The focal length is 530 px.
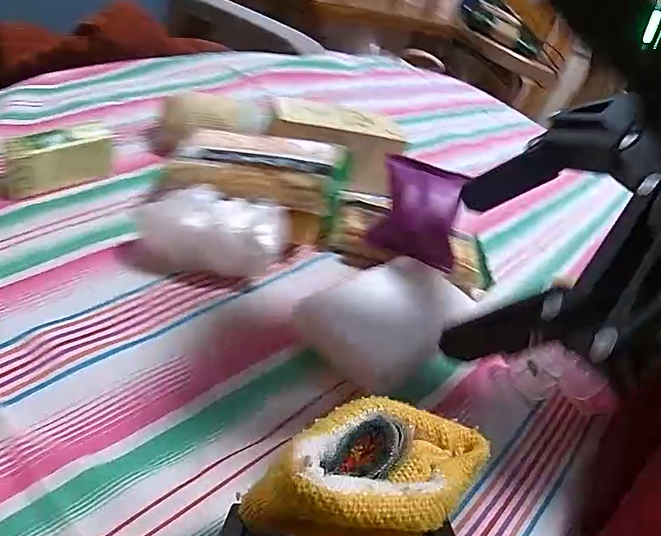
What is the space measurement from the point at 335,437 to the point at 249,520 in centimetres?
2.6

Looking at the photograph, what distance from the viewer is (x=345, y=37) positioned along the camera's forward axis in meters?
1.164

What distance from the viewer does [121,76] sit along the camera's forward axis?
0.464 m

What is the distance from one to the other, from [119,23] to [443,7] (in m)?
1.364

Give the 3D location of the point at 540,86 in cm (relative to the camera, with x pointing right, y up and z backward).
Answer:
(84.8, 78.9, -199.9)

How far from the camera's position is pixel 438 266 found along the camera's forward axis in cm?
31.1

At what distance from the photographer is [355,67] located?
0.673 m

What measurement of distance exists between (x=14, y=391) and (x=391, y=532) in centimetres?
16.6

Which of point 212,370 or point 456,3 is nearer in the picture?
point 212,370

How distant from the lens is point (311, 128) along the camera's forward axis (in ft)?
1.178

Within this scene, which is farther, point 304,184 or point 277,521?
point 304,184

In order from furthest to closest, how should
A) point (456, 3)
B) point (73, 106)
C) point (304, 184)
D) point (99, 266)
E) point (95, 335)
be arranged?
point (456, 3)
point (73, 106)
point (304, 184)
point (99, 266)
point (95, 335)

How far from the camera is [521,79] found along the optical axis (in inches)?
76.34

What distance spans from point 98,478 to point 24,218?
17.8cm

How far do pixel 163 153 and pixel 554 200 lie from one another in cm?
38.7

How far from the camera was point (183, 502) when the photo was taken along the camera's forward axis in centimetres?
16.7

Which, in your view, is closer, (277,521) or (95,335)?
(277,521)

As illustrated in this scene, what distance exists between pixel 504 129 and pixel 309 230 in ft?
1.583

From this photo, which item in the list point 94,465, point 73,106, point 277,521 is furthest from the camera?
point 73,106

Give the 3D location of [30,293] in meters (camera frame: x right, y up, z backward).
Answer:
(-0.145, -0.006, -0.228)

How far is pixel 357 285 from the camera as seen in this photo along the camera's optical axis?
267mm

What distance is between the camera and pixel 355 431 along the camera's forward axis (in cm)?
11.4

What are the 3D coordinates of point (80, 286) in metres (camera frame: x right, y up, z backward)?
(-0.123, -0.005, -0.242)
